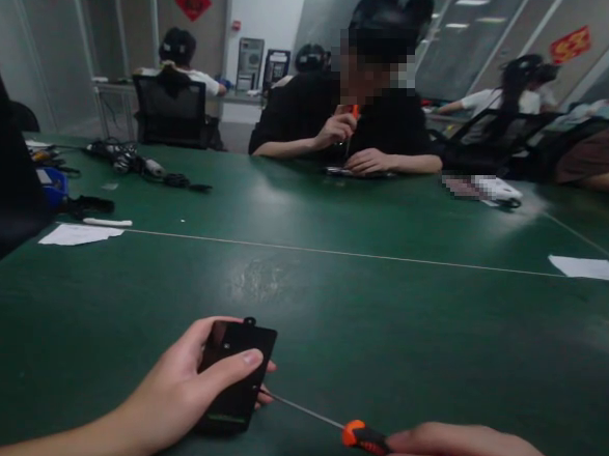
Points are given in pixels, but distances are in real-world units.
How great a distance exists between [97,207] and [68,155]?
1.185 ft

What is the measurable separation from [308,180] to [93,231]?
1.945 feet

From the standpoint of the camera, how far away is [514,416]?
0.30 metres

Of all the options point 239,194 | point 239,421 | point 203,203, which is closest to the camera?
point 239,421

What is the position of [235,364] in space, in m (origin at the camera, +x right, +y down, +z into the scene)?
(-0.047, 0.127, 0.209)

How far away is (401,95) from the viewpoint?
1164 millimetres

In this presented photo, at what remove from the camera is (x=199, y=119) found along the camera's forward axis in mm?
2318

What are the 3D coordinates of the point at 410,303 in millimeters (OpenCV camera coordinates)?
(133, 131, 444)

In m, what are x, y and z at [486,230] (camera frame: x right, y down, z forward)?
(0.351, 0.015, 0.764)

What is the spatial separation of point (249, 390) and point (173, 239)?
1.184 ft

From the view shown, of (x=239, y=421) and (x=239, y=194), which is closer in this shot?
(x=239, y=421)

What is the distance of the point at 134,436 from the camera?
6.23 inches

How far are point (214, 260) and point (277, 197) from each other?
33.4 cm

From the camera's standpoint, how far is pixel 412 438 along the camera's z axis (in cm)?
14.4

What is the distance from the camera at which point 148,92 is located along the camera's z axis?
219.3 centimetres

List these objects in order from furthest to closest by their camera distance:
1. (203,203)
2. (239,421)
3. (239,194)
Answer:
(239,194), (203,203), (239,421)

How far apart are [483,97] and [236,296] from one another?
2.84 m

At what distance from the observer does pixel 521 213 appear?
0.91m

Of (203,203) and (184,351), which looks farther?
(203,203)

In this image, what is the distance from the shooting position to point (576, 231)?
2.746ft

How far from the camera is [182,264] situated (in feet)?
1.43

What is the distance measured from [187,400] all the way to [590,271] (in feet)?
2.33
